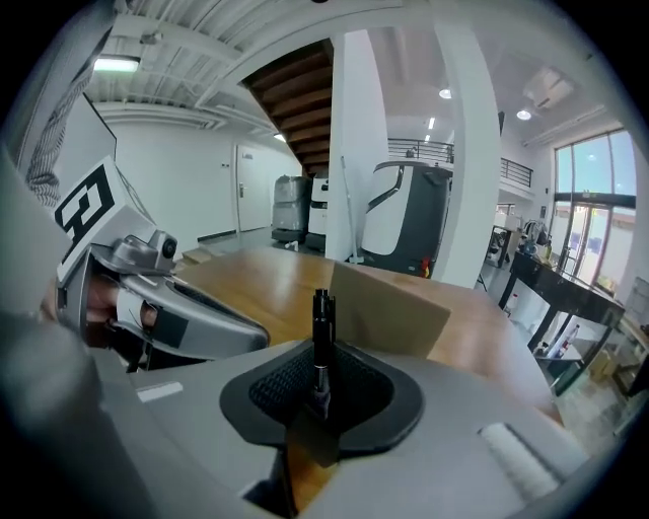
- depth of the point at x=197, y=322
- 6.9 cm
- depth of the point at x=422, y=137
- 396.9 cm
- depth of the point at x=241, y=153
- 257.2 cm
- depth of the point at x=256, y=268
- 46.0 cm
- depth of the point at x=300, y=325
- 25.4 cm
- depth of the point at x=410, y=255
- 113.5 cm
